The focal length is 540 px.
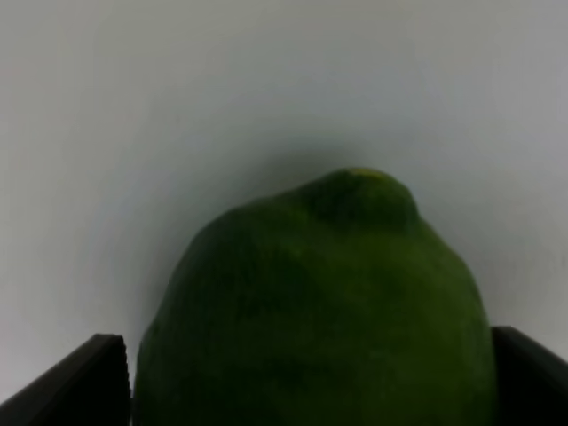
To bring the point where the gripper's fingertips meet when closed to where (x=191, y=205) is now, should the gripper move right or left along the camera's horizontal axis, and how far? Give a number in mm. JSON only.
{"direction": "left", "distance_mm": 27}

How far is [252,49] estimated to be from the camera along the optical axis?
122 millimetres

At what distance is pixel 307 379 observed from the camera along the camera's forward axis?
8.2cm

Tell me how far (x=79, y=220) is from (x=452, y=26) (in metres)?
0.097

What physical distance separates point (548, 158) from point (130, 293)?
0.342 ft

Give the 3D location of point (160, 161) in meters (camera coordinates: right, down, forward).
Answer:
(-0.030, -0.013, 0.128)

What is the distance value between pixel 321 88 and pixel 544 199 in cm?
5.8

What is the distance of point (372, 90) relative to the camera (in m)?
0.123

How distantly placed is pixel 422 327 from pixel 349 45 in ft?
0.216

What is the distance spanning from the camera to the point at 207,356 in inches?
3.42

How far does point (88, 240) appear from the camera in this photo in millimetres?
132

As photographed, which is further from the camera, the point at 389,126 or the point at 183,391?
the point at 389,126

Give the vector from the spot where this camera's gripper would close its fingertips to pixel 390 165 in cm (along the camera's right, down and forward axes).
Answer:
(2.0, -4.2, 0.2)

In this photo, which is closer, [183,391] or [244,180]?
[183,391]

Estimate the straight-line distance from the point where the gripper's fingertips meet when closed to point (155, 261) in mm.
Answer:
42

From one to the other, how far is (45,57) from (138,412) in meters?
0.081

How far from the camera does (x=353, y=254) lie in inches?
3.52

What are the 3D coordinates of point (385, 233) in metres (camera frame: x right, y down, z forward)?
(0.017, 0.003, 0.093)

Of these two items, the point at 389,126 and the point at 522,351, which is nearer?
the point at 522,351

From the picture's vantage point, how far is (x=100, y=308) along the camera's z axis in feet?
0.445

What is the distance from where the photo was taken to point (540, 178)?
4.93 inches

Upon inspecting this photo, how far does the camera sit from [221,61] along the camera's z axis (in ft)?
0.402

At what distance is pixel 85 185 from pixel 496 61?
0.324 feet

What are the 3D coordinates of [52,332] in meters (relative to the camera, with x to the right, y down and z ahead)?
(-0.060, 0.029, 0.137)
